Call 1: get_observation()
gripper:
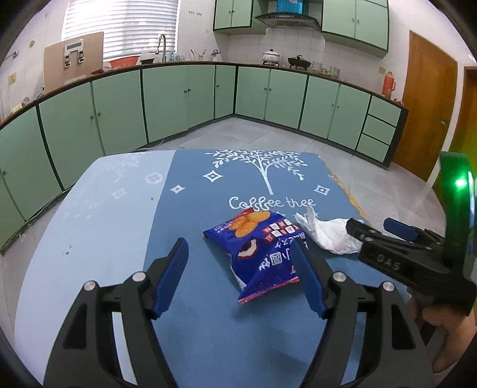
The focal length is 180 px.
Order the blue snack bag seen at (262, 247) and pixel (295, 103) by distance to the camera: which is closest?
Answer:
The blue snack bag seen at (262, 247).
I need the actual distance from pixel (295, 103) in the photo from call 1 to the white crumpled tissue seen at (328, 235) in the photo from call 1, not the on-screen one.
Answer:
210.7 centimeters.
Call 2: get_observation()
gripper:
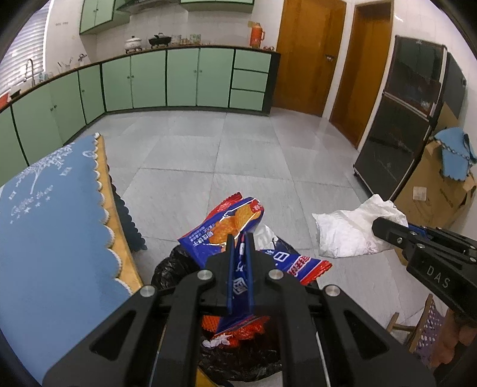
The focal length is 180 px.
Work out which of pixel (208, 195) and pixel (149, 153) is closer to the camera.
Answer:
Pixel (208, 195).
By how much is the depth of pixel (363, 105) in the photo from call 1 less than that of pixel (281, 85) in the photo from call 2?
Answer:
73.6 centimeters.
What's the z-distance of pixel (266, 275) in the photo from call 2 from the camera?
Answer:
7.2 centimeters.
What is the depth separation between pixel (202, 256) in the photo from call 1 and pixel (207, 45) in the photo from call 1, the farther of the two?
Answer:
177.8 centimeters.
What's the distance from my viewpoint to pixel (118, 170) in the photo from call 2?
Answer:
102.1 centimeters.
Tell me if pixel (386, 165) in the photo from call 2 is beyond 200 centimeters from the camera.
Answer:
No.
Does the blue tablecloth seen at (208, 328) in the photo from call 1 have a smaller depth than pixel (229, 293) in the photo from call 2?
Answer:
No.
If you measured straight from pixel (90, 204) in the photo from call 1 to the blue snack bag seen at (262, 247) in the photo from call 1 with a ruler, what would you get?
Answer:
28.0 centimeters.
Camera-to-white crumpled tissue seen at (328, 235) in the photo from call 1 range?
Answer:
20.7 centimeters.
